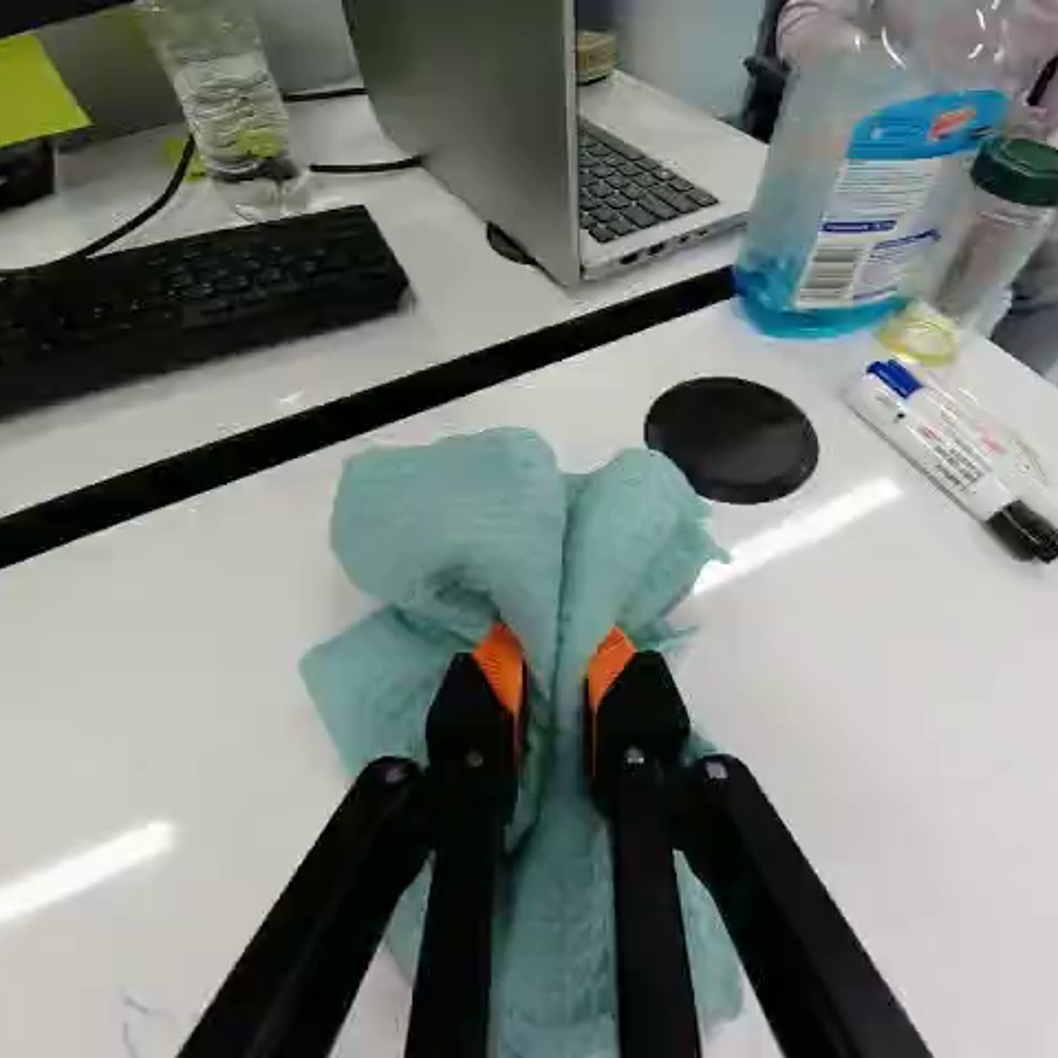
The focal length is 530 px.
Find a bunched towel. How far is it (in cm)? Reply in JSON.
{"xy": [461, 525], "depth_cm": 15.9}
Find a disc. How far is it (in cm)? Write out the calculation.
Position in the image: (732, 437)
Opposite edges: (677, 385), (793, 491)
Span in pixels = √((793 - 677)² + (491 - 385)²) = 157 px
Actual span ≈ 8.7 cm
Depth = focal length × actual span / span in pixels = 530 × 8.7 / 157 = 29.4 cm
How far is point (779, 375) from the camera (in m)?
0.303
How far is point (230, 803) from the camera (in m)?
0.187
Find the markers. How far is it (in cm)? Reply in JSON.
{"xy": [951, 457], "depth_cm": 25.0}
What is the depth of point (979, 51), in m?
0.211
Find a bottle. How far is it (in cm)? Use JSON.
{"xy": [876, 190], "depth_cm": 24.8}
